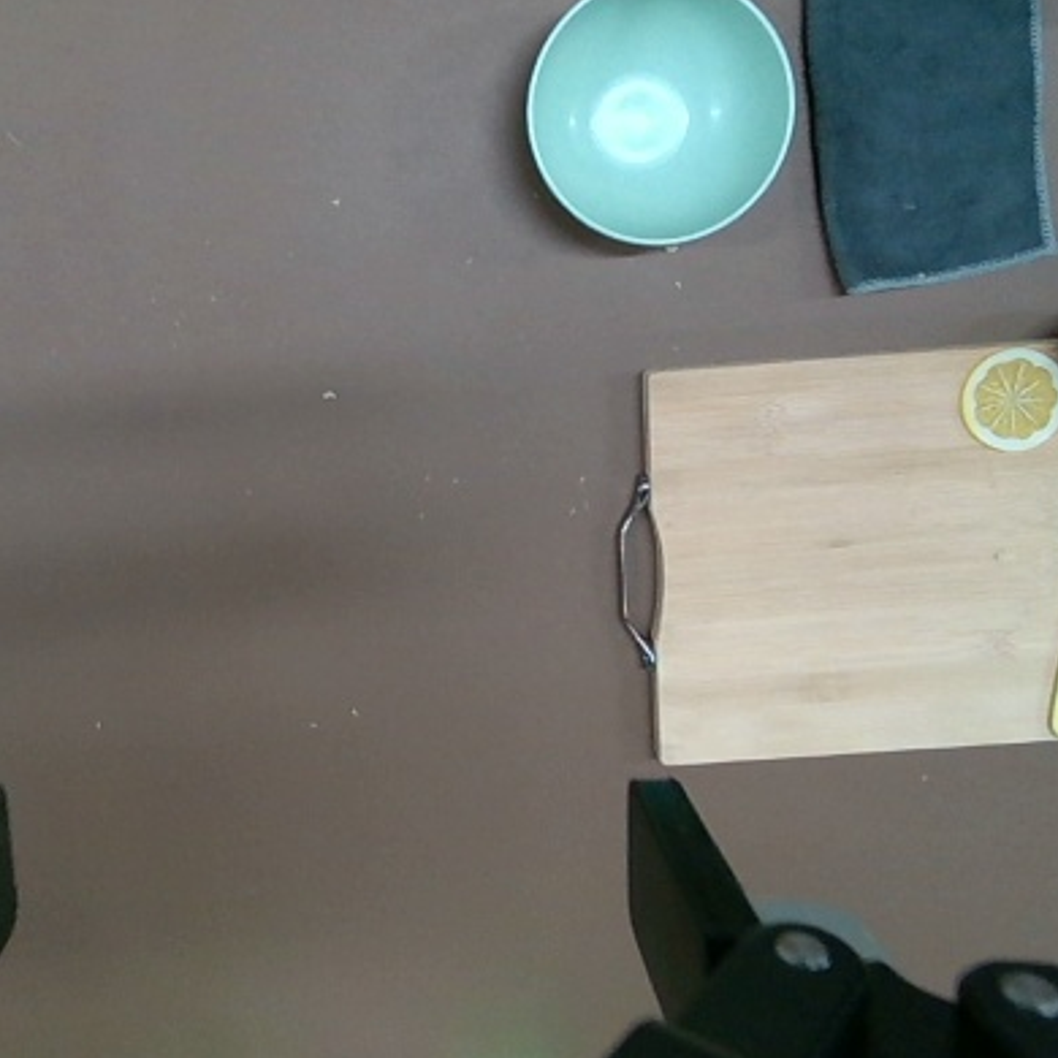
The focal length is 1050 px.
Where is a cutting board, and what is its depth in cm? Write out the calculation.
Location: (864, 568)
Edges: (930, 351), (955, 744)
Span in pixels = √((955 - 930)² + (744 - 351)²) = 394 px
True span ≈ 23.6 cm
Distance = focal length × true span / span in pixels = 1050 × 23.6 / 394 = 62.9 cm
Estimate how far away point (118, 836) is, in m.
0.649
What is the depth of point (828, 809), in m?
0.634
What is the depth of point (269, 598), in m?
0.622
